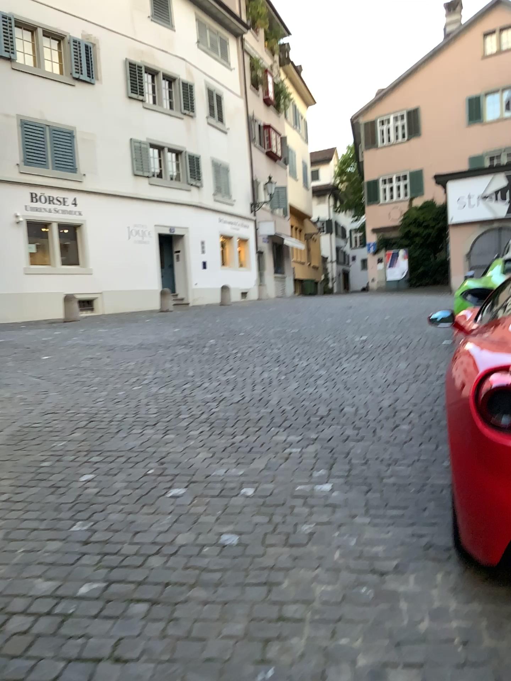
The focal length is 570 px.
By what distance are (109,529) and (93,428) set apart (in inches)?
79.9

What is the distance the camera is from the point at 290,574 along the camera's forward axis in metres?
2.40

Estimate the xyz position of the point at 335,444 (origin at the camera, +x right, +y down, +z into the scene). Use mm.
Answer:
(583, 801, 4090)

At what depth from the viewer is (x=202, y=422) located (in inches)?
191

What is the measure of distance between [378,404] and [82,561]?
10.0 ft

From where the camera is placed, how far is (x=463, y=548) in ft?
7.19

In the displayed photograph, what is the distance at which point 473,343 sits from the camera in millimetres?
2223

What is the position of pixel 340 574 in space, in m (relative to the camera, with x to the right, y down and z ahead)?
(0.36, 1.01, 2.38)

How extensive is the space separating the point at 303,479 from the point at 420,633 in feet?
5.01

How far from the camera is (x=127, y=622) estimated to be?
2148mm

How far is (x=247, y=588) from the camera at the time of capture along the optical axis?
2.33 meters

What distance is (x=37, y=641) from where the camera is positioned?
6.81 feet

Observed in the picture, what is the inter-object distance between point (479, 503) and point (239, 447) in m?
2.41

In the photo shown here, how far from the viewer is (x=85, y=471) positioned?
151 inches

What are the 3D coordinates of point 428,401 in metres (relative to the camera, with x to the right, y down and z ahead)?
(1.52, 0.60, 4.96)

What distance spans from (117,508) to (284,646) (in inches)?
60.4

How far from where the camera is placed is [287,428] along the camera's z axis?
15.0 feet

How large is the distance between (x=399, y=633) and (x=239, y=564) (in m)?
0.78
